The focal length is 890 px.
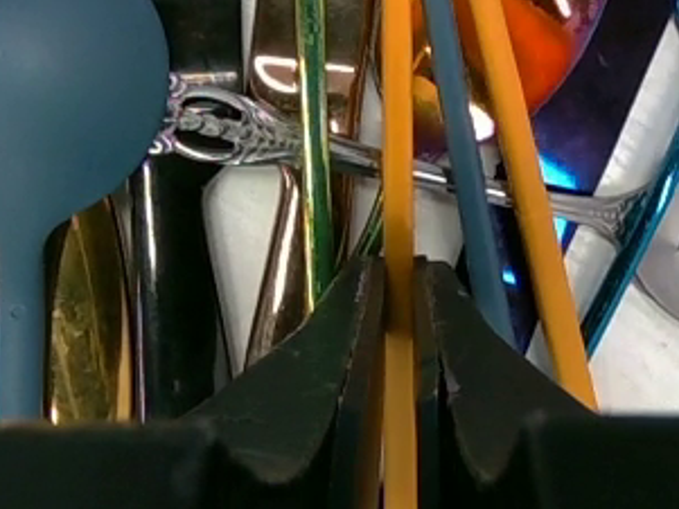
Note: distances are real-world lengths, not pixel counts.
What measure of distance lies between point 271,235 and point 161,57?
3.8cm

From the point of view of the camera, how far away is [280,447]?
74mm

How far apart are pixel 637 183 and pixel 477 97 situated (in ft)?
0.13

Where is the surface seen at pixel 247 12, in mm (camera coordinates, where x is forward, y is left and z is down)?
(145, 15, -40)

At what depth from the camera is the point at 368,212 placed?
15.6 centimetres

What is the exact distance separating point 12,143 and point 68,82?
0.01m

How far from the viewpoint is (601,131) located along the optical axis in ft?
0.50

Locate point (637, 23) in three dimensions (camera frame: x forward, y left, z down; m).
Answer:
(0.148, -0.052, -0.040)

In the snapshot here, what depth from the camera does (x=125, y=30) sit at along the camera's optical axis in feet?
0.43

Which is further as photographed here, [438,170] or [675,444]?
[438,170]

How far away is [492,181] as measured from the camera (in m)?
0.14

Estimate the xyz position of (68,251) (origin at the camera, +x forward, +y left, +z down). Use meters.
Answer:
(0.149, 0.044, -0.001)

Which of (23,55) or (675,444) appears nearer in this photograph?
(675,444)

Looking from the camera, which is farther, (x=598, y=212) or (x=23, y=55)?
(x=598, y=212)

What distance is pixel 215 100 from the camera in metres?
0.14

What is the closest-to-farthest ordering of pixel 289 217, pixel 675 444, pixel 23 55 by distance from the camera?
pixel 675 444 < pixel 23 55 < pixel 289 217

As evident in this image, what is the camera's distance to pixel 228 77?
14.5cm

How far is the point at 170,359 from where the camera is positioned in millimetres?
158

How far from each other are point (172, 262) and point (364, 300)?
4.4 cm

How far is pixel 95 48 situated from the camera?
0.13 metres

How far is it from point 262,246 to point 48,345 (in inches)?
1.54

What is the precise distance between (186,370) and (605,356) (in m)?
0.08

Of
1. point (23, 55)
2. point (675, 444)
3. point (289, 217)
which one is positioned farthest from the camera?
point (289, 217)
